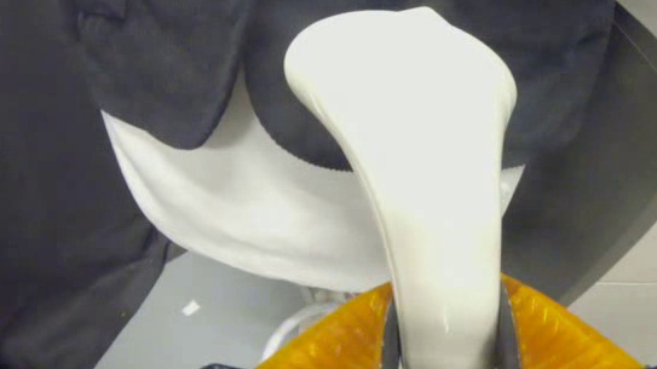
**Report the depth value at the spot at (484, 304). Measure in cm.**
around 11.1 centimetres

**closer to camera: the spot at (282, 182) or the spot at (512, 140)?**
the spot at (512, 140)

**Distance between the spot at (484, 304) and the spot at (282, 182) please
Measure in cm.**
around 17.4 centimetres

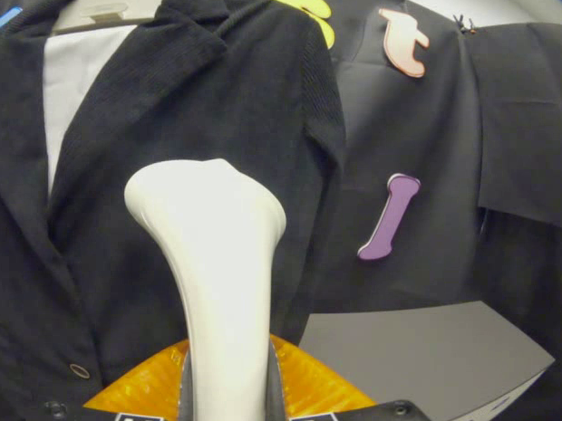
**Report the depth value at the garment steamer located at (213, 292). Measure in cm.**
around 11.5 centimetres

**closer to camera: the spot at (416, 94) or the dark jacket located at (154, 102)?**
the dark jacket located at (154, 102)

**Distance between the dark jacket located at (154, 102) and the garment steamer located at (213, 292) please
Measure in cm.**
around 15.6 centimetres

